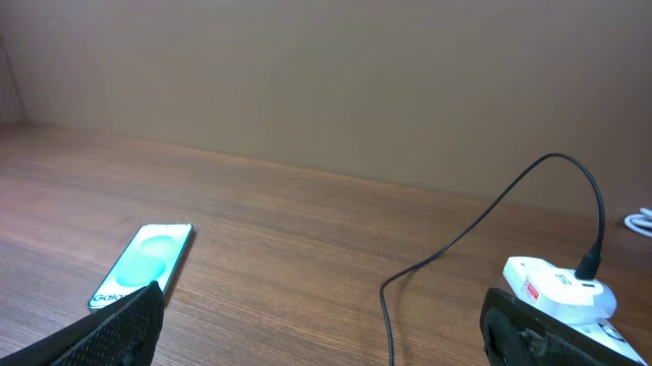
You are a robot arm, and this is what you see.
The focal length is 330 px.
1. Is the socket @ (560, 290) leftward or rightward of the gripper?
Right.
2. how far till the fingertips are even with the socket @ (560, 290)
16.2 centimetres.
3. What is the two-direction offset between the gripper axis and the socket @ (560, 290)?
21.8 centimetres to the right, 14.5 centimetres down.
